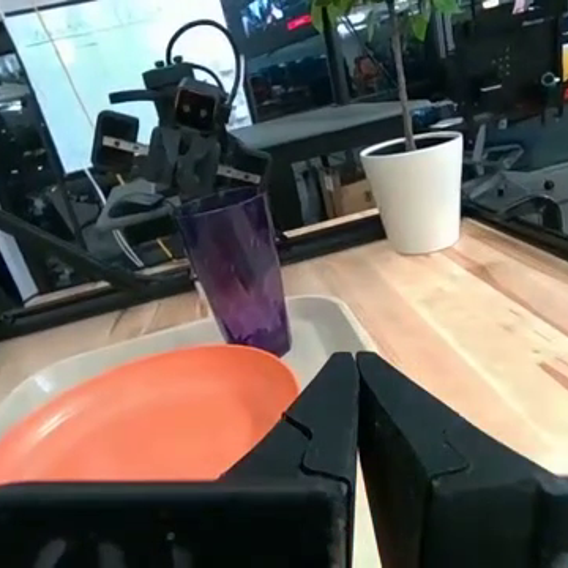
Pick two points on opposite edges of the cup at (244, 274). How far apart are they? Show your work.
Actual size ≈ 7.4 cm
Opposite edges: (203, 285), (278, 267)
Apparent size = √((278 - 203)² + (285 - 267)²) = 77 px
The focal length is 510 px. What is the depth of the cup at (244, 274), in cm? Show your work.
Distance = focal length × actual size / apparent size = 510 × 7.4 / 77 = 49.0 cm
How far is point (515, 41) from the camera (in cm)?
234.9
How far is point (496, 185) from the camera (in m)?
3.98
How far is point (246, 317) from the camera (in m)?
0.49
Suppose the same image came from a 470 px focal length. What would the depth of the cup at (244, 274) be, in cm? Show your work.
Distance = focal length × actual size / apparent size = 470 × 7.4 / 77 = 45.2 cm
